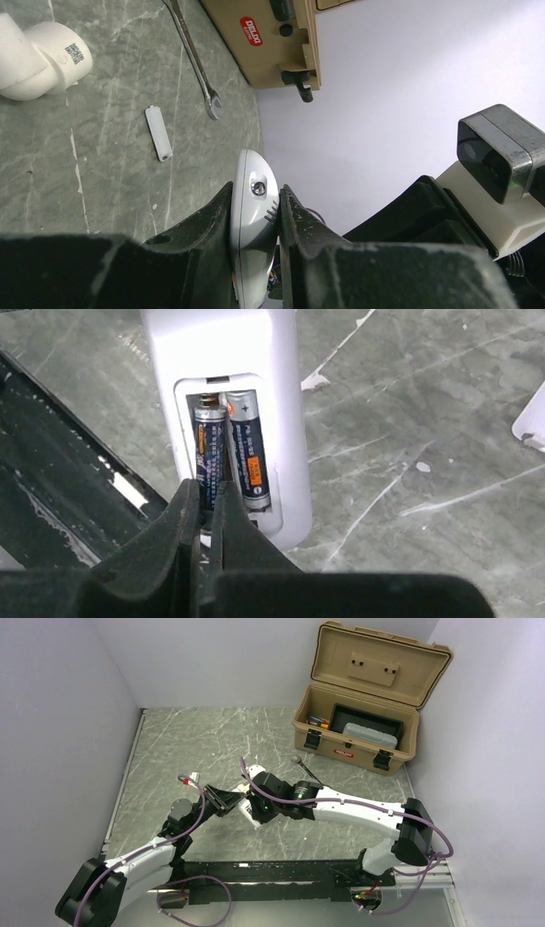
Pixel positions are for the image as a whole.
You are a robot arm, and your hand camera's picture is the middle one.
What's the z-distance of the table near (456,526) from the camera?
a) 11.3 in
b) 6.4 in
a) 11.3 in
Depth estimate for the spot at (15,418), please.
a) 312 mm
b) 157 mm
a) 312 mm
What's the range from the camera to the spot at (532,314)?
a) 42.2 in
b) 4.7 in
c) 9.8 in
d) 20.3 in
c) 9.8 in
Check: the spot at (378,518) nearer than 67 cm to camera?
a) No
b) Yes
b) Yes
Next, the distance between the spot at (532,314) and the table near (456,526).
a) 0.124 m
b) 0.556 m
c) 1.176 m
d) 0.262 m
a) 0.124 m
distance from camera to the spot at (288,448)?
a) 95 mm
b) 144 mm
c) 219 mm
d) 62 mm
b) 144 mm
